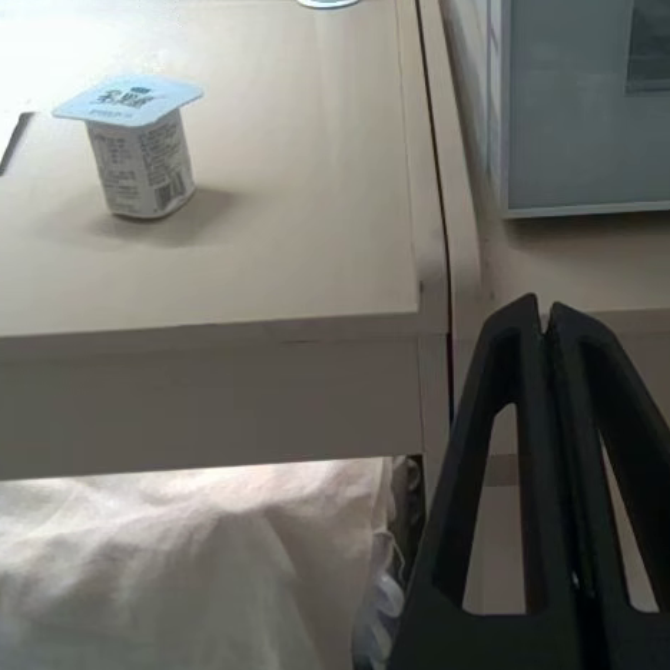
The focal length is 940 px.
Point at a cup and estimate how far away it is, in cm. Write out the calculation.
Position in the image: (136, 148)
Opposite edges: (114, 77), (185, 203)
Size in the image = sqrt((185 - 114)^2 + (203 - 77)^2) = 145 px
Physical size: about 7.7 cm
Depth = focal length * physical size / size in the image = 940 * 7.7 / 145 = 49.9 cm
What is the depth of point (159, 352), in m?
0.460
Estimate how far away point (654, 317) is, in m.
0.468
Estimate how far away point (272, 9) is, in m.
0.819
